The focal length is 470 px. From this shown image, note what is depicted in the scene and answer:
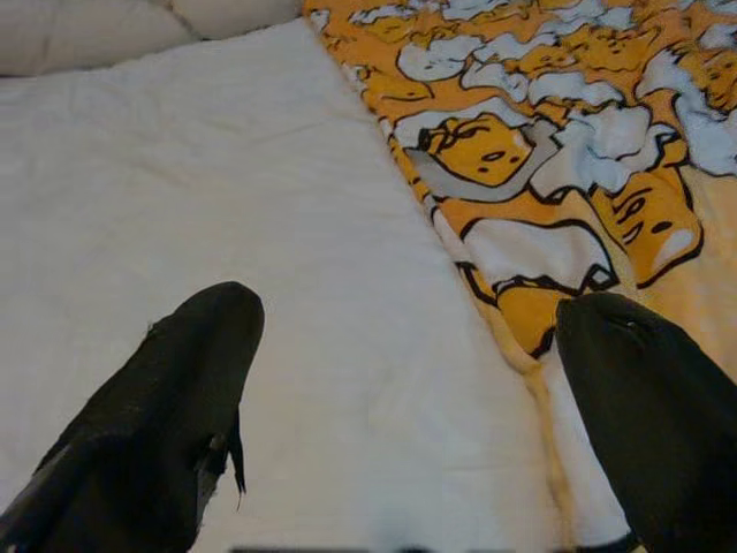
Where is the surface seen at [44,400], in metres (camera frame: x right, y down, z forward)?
(-0.243, 0.088, 0.351)

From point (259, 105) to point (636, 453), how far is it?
747mm

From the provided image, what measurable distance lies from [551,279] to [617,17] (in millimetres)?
697

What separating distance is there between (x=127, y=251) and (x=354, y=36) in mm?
620

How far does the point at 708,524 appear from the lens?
63mm

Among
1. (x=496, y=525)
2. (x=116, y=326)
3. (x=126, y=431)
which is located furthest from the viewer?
(x=116, y=326)

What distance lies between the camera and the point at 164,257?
0.466 meters

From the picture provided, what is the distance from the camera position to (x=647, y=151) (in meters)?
0.450

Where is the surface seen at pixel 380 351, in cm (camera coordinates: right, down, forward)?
(0.5, 5.3, 35.2)

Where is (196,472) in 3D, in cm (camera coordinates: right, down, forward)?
(-2.6, 2.8, 7.0)

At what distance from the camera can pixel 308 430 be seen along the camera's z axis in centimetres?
31.0

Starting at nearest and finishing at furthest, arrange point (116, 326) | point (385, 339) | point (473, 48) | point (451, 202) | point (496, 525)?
point (496, 525) < point (385, 339) < point (116, 326) < point (451, 202) < point (473, 48)

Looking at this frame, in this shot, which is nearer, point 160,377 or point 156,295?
point 160,377

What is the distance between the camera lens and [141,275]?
1.473 ft

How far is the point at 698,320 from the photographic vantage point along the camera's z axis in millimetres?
299

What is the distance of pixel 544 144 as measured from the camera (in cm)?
48.9

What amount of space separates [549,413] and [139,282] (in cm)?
36.5

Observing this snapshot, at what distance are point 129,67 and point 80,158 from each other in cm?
39.0

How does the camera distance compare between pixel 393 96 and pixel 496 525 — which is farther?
pixel 393 96

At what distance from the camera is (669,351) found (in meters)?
0.073

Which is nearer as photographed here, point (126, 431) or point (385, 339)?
point (126, 431)

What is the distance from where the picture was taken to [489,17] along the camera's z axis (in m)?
0.877

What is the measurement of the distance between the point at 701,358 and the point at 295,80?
810mm
